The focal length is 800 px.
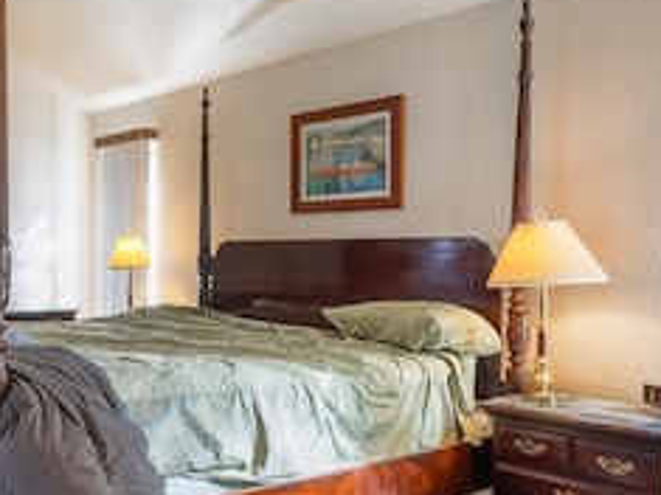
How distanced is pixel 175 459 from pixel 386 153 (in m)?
2.29

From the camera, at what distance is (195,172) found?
16.9 ft

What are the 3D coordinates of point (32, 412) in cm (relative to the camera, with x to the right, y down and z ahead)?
(-68, 38, 172)

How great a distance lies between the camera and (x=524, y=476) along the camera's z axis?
10.1 feet

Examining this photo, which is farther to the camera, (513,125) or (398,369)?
(513,125)

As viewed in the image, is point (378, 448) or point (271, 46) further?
point (271, 46)

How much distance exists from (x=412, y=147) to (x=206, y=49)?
1.45 metres

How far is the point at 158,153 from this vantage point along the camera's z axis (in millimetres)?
5382

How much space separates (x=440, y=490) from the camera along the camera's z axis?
315cm

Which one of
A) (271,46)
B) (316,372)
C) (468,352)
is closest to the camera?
(316,372)

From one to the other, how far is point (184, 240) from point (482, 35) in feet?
7.34

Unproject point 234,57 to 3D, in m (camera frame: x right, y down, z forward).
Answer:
(-0.59, -1.12, 4.75)

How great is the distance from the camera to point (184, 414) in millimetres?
2309

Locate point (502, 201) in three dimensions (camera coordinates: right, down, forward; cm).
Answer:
(69, -20, 381)

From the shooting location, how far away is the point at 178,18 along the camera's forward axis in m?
4.46

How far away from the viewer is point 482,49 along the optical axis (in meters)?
3.88

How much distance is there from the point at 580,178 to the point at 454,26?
3.04 feet

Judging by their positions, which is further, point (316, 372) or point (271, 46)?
point (271, 46)

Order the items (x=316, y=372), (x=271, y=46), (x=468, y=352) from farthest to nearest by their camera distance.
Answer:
(x=271, y=46) → (x=468, y=352) → (x=316, y=372)

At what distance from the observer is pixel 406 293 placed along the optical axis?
3966mm

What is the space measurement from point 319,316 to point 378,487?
4.81 ft

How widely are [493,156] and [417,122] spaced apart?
43 cm

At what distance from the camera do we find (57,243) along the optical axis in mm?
5865
